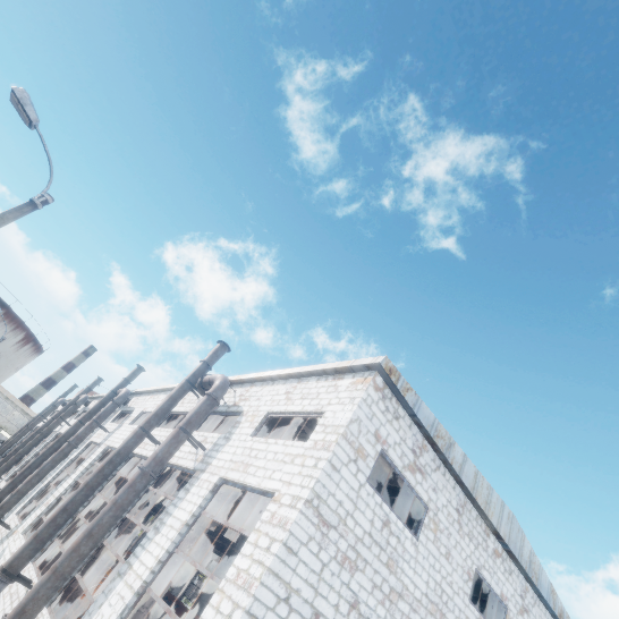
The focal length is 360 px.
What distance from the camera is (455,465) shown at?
37.8ft

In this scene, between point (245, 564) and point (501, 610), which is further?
point (501, 610)

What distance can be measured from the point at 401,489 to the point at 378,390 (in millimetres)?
8160

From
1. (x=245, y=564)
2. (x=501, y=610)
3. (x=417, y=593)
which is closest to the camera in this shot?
(x=245, y=564)

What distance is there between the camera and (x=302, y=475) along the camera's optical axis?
8558 mm

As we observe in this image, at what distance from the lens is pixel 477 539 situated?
12094mm

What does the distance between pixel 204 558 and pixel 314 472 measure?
36.2 meters

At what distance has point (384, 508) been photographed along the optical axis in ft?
30.9

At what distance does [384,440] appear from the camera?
998cm

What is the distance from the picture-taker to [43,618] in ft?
33.5

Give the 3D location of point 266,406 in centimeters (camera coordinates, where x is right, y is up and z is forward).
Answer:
(-149, -356, 1265)

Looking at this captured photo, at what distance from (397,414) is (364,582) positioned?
170 inches

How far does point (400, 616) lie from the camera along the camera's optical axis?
8970 mm

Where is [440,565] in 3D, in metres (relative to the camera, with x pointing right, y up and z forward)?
(3.99, -7.88, 10.46)

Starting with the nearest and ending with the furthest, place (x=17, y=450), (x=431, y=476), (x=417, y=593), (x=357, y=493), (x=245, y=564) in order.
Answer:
(x=245, y=564) → (x=357, y=493) → (x=417, y=593) → (x=431, y=476) → (x=17, y=450)

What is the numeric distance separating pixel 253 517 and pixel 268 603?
20.4m

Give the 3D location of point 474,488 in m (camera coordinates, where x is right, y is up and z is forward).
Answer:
(5.72, -6.30, 12.04)

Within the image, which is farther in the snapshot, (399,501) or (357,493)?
(399,501)

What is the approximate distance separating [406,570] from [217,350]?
12.5 m

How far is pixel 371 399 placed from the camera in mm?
9952

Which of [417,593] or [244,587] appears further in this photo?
[417,593]

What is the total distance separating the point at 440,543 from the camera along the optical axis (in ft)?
35.0

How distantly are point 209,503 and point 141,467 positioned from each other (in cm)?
281
